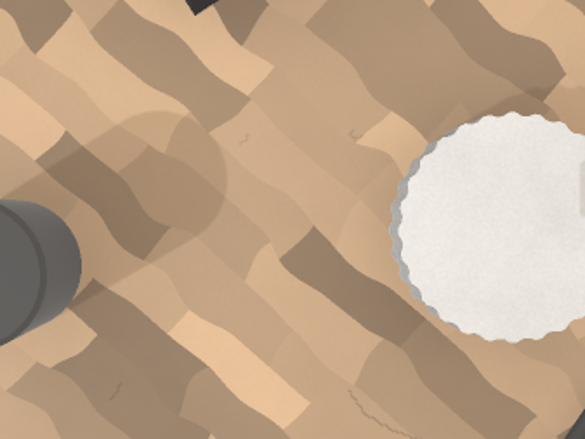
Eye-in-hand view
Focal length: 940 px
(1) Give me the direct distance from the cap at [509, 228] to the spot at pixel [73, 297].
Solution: About 11.7 centimetres.
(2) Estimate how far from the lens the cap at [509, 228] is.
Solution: About 24.2 centimetres.
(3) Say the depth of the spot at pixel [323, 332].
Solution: About 25.7 centimetres.
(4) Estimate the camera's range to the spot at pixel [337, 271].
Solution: About 25.7 centimetres.
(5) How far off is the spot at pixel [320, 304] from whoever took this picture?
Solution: About 25.7 centimetres.
